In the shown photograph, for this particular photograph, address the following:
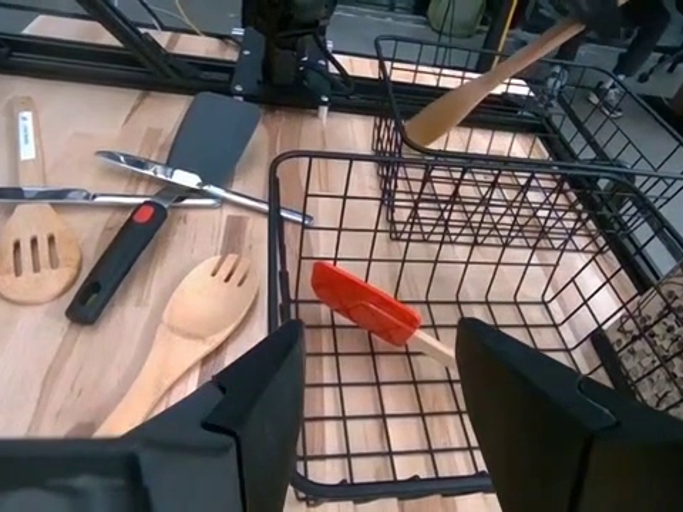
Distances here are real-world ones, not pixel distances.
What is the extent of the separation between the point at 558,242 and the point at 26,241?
1.624 ft

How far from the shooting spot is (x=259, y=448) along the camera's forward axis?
0.066 m

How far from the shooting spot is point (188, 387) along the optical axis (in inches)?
12.30

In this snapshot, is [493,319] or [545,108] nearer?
[493,319]

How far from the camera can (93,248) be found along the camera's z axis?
0.383m

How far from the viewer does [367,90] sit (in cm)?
62.6

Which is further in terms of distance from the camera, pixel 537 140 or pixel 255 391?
pixel 537 140

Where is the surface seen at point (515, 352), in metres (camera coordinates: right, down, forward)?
(0.032, 0.018, 0.085)

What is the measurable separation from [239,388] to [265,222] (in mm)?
375

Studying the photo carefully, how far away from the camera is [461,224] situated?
0.479m

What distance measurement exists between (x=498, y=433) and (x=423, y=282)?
0.330 metres

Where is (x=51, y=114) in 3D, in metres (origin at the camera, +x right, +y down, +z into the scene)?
(-0.320, -0.157, 0.506)

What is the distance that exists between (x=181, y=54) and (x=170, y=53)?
0.014 meters

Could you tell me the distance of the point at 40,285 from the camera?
34.3 cm

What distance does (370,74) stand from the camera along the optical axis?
67.4 cm

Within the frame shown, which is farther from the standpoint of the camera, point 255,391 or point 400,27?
point 400,27

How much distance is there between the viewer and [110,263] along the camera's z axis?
0.347 m
